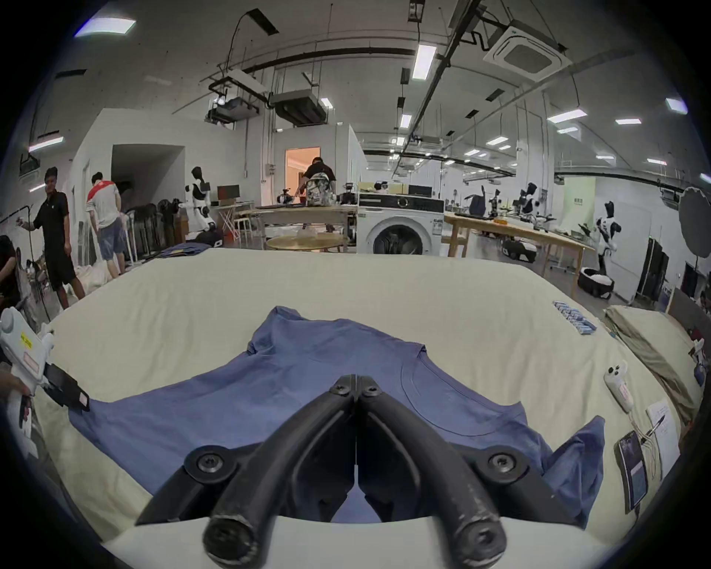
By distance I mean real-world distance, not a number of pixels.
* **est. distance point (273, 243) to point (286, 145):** 558 cm
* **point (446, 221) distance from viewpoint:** 135 cm
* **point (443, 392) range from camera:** 27 cm
